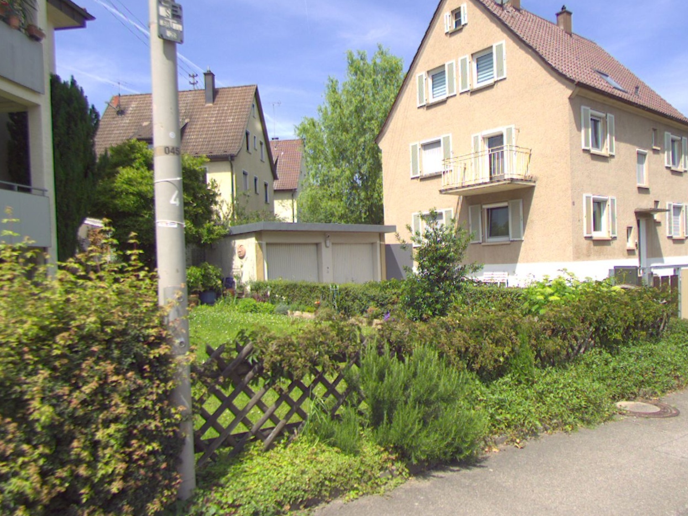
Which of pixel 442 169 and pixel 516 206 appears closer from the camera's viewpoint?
pixel 516 206

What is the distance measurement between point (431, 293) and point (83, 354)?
6354 millimetres

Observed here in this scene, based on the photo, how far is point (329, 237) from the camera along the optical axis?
19.5 meters

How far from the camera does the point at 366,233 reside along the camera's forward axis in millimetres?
20810

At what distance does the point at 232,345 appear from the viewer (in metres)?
8.84

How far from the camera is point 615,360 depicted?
6278 millimetres

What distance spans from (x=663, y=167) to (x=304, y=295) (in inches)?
621

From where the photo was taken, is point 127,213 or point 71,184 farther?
point 127,213

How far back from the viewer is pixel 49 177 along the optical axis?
1183 cm

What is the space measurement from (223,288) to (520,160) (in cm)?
1057

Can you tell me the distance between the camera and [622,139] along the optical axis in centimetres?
1927

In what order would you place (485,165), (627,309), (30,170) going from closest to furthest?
(627,309), (30,170), (485,165)

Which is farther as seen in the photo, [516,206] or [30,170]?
[516,206]

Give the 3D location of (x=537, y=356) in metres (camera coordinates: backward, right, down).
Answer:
(-6.13, 2.19, 1.08)

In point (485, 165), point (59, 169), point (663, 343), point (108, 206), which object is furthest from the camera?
point (485, 165)

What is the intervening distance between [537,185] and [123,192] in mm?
12816

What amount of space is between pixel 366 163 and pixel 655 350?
23.7 meters

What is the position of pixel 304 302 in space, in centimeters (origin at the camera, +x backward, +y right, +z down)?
(-1463, -105, 114)

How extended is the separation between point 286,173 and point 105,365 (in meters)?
44.8

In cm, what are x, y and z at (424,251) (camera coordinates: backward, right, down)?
(-1129, 166, -11)

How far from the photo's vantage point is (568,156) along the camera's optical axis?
17.1m

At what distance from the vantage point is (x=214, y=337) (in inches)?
387

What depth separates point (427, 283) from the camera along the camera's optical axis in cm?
1101
